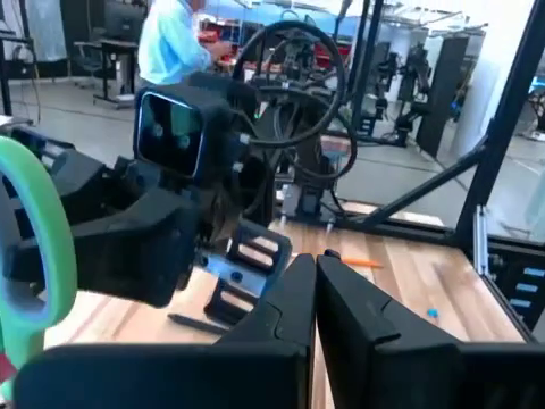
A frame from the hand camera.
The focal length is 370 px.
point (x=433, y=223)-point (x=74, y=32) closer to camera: Point (x=433, y=223)
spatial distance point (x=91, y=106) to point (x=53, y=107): 0.48 meters
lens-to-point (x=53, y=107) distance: 4.68 meters
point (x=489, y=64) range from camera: 4.01 meters
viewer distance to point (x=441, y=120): 4.03 meters
